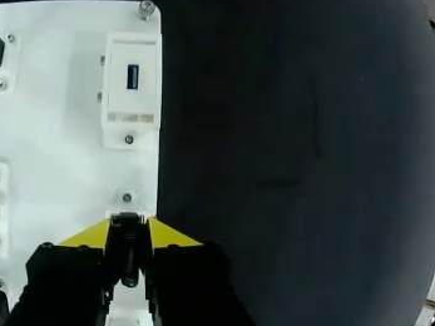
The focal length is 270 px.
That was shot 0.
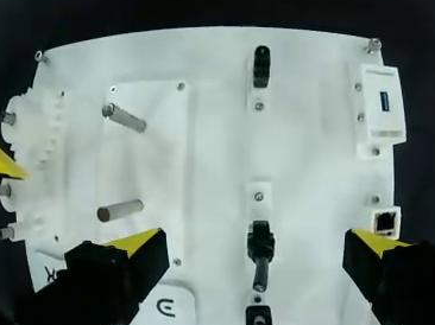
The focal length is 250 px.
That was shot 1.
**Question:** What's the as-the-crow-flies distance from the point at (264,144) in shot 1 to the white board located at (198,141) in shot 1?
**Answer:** 1.5 inches

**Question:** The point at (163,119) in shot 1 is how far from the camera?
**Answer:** 6.0 inches

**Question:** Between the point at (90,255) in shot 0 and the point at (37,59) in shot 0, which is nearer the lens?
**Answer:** the point at (90,255) in shot 0

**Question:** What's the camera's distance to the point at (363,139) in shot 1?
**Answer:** 5.0 inches

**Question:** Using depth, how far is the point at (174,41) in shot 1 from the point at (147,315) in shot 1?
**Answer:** 7.5 inches

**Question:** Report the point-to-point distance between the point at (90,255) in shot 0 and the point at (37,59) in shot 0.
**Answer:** 4.5 inches

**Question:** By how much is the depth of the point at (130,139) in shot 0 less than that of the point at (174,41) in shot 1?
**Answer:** 1.1 inches

